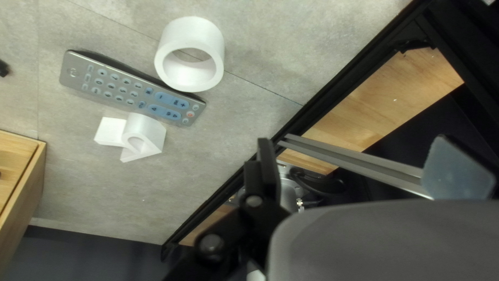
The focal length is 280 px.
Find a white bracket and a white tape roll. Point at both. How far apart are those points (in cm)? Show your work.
White bracket: pixel (137, 133), depth: about 34.5 cm
White tape roll: pixel (189, 32), depth: about 25.3 cm
Difference in the image plane: about 12.0 cm
Depth difference = 34.5 - 25.3 = 9.2 cm
Distance = sqrt(difference in the image plane^2 + depth difference^2) = sqrt(12.0^2 + 9.2^2) = 15.1 cm
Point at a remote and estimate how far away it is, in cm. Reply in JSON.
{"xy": [94, 74], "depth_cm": 28.9}
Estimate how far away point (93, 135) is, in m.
0.408
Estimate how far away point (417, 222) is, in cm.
7.9
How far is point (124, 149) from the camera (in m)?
0.396
